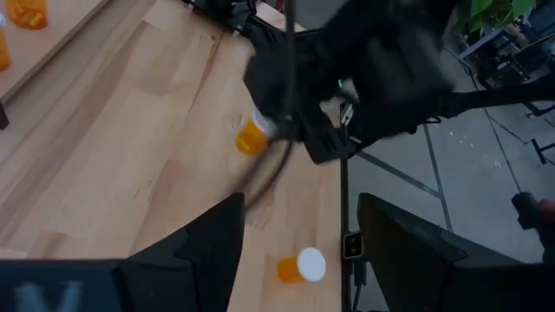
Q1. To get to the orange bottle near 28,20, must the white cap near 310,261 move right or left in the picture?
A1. Left

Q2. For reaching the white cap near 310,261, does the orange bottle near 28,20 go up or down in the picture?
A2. Down

